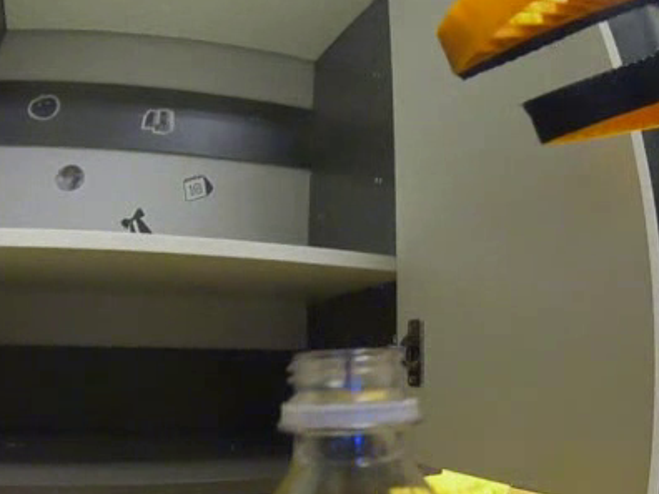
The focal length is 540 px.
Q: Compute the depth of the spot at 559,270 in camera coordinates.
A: approx. 314 mm
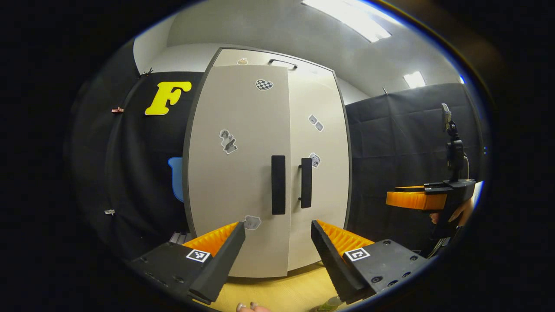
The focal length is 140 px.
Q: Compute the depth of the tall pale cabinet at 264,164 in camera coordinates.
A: approx. 252 mm
